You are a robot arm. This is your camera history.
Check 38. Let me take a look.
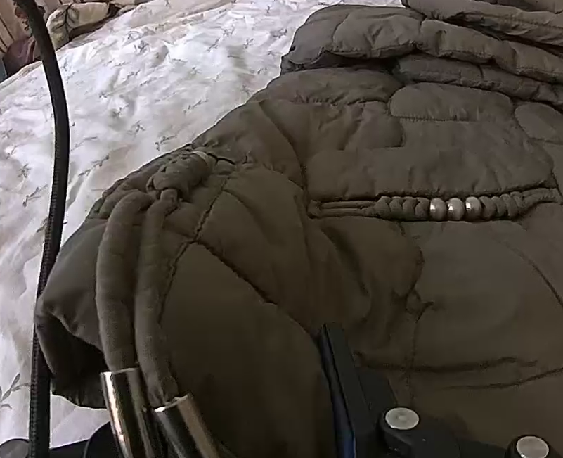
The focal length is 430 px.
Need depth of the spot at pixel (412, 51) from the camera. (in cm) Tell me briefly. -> Somewhere near 34.0 cm.
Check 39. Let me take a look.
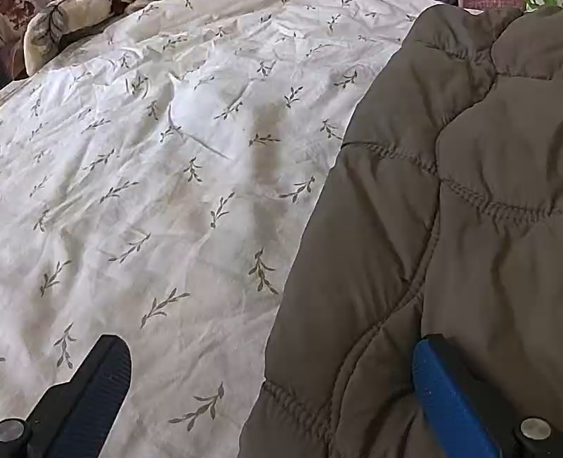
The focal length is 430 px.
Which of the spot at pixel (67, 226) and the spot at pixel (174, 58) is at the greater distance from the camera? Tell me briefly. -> I'd go with the spot at pixel (174, 58).
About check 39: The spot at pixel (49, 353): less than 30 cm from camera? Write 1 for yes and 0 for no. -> 1
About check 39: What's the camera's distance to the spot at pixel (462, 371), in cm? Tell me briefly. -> 9.4 cm.
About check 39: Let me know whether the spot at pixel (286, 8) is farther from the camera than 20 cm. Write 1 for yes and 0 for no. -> 1
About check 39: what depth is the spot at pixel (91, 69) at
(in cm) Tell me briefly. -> Somewhere near 40.4 cm.
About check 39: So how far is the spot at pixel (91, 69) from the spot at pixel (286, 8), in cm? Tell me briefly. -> 22.4 cm or so.
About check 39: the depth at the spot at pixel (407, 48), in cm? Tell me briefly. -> About 21.2 cm from the camera.
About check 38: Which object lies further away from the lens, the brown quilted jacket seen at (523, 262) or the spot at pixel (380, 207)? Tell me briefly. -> The spot at pixel (380, 207), it's more distant.
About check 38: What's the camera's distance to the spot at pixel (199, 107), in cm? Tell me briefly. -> The spot at pixel (199, 107) sits about 36.0 cm away.
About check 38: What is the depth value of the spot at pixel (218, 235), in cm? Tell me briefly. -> 10.5 cm from the camera.
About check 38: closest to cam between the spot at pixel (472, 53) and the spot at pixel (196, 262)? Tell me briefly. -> The spot at pixel (196, 262) is closer.
